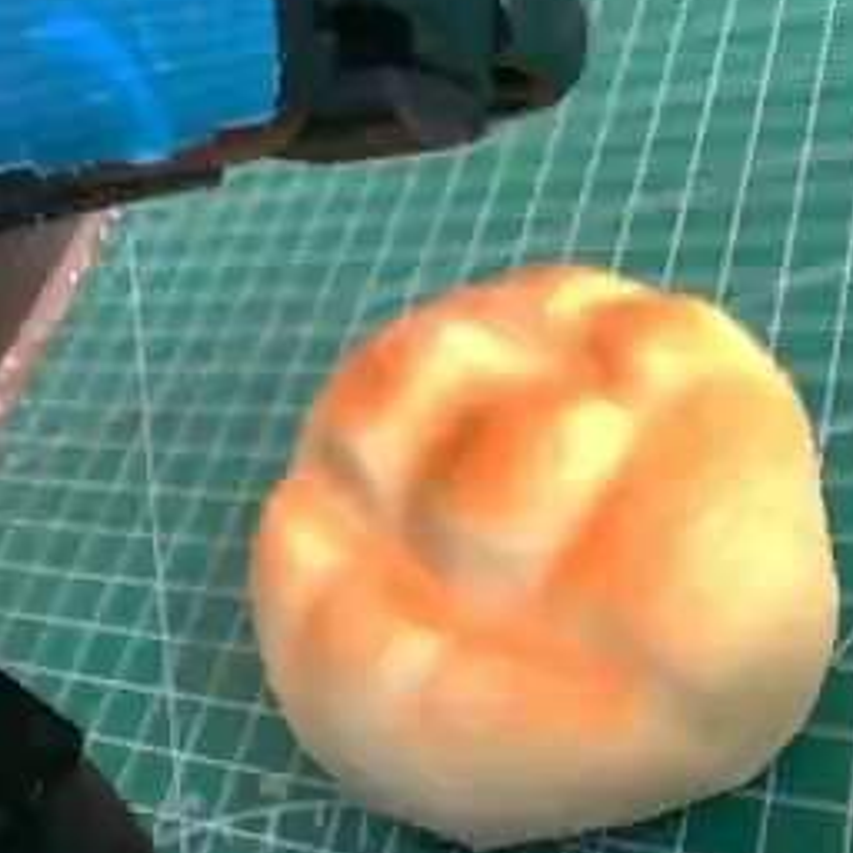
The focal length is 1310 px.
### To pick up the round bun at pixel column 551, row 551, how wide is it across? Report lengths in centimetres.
7.2

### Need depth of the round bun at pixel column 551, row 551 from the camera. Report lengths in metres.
0.149

